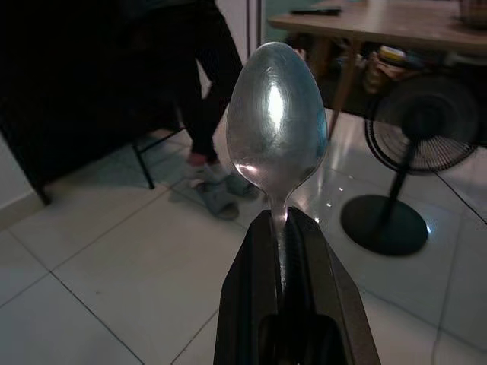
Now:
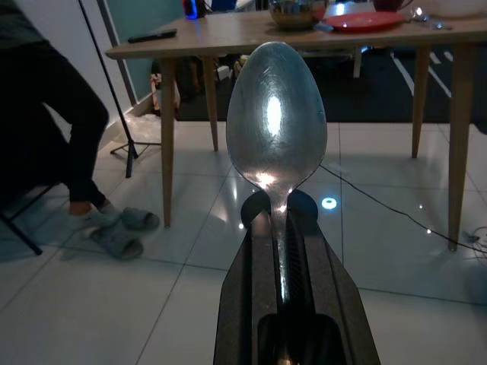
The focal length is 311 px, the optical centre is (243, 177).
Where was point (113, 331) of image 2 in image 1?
[198, 279]
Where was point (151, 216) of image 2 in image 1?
[252, 187]
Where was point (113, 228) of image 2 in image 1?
[217, 186]
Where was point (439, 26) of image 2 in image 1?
out of view
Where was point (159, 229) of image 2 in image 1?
[256, 201]
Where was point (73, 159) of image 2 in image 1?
[203, 114]
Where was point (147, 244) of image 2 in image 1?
[242, 211]
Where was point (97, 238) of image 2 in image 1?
[201, 191]
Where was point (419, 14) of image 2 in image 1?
out of view
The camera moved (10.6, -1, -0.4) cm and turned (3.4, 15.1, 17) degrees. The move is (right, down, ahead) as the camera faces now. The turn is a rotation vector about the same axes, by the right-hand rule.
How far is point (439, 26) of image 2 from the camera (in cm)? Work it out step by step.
Match in image 1: out of view, so can't triangulate
Depth by eye ~ 75.9 cm
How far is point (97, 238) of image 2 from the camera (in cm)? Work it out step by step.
Match in image 1: (201, 191)
Lens distortion: small
With the camera's turn undone = (201, 191) rotated by (-3.4, -15.1, -17) degrees = (123, 236)
Disparity in x = 123 - 97 = 26 px
Pixels from centre = 123 - 243 = -120 px
Depth = (focal length * move right - pixels from centre * move ahead) / disparity = (311 * 10.6 - (-120) * (-0.4)) / 26 = (3296.6 - 48) / 26 = 3248.6 / 26 = 124.9 cm
